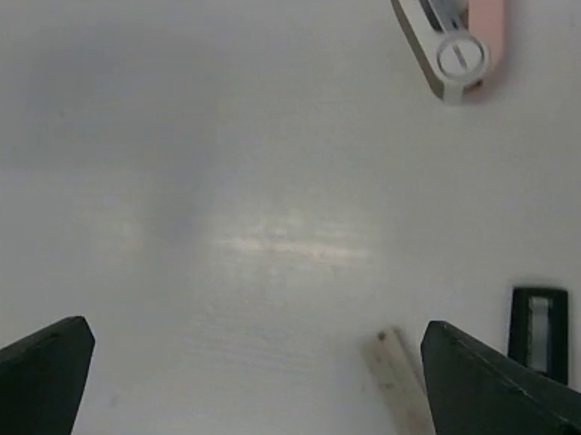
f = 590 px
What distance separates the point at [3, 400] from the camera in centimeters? About 10.1 centimeters.
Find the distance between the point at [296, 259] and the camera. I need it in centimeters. Approximately 30.9 centimeters.
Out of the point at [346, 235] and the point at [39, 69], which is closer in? It's the point at [346, 235].
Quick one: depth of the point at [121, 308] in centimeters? That's 33.4 centimeters.
